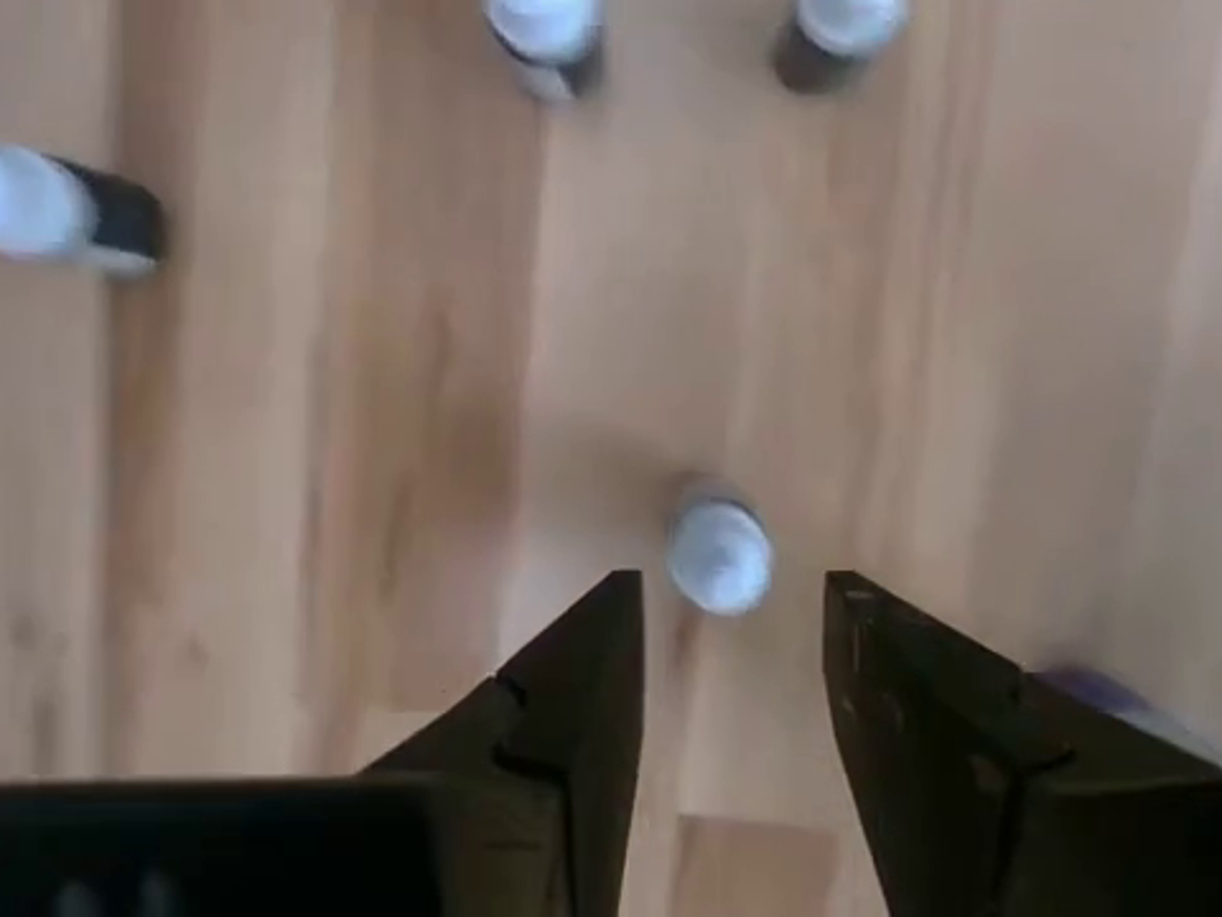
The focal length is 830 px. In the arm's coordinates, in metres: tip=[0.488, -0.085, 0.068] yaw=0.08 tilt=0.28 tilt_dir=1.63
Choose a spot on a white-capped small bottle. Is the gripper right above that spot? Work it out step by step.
White-capped small bottle: at (24, 202)
Where the gripper would land: (725, 564)
Offset right in the picture ≈ -0.114 m
Offset up in the picture ≈ 0.058 m
Picture right, in the arm's axes = (cos(yaw), sin(yaw)) = (cos(0.08), sin(0.08)) = (0.997, 0.080)
Picture up, in the arm's axes = (-sin(yaw), cos(yaw)) = (-0.080, 0.997)
Move = offset right * picture right + offset up * picture up = -0.114 * (0.997, 0.080) + 0.058 * (-0.080, 0.997) = (-0.118, 0.049) m
New position = tip + move = (0.488, -0.085) + (-0.118, 0.049) = (0.370, -0.036) m
Distance to move = sqrt((-0.118)^2 + 0.049^2) = 0.128 m
Lined up (within 0.02 m)? 0.128 >= 0.02, so no
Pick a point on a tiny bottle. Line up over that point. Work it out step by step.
Tiny bottle: at (810, 49)
Where the gripper would land: (725, 564)
Offset right in the picture ≈ 0.016 m
Offset up in the picture ≈ 0.091 m
Picture right, in the arm's axes = (cos(yaw), sin(yaw)) = (cos(0.08), sin(0.08)) = (0.997, 0.080)
Picture up, in the arm's axes = (-sin(yaw), cos(yaw)) = (-0.080, 0.997)
Move = offset right * picture right + offset up * picture up = 0.016 * (0.997, 0.080) + 0.091 * (-0.080, 0.997) = (0.009, 0.092) m
New position = tip + move = (0.488, -0.085) + (0.009, 0.092) = (0.497, 0.007) m
Distance to move = sqrt(0.009^2 + 0.092^2) = 0.092 m
Already lined up (within 0.02 m)? 0.092 >= 0.02, so no
